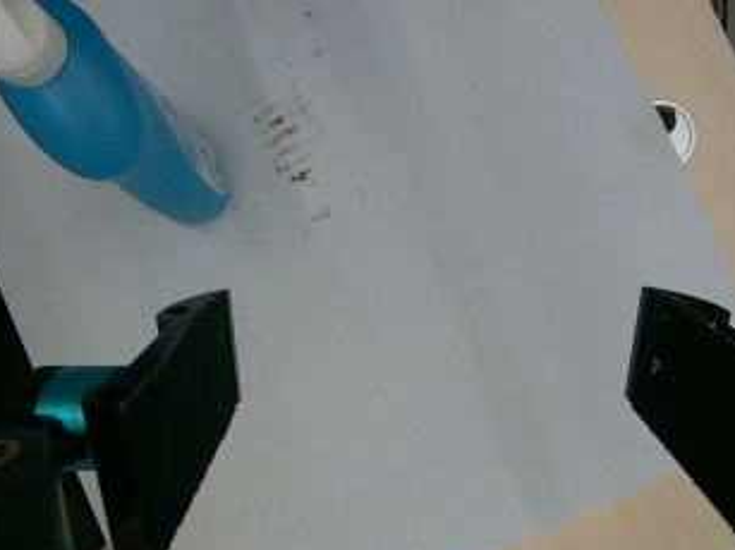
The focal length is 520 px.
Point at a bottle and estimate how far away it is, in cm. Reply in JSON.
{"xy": [96, 118], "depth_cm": 22.7}
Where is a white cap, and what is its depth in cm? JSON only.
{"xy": [17, 37], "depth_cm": 19.4}
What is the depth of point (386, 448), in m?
0.378
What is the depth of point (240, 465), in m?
0.378
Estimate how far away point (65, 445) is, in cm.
7.0
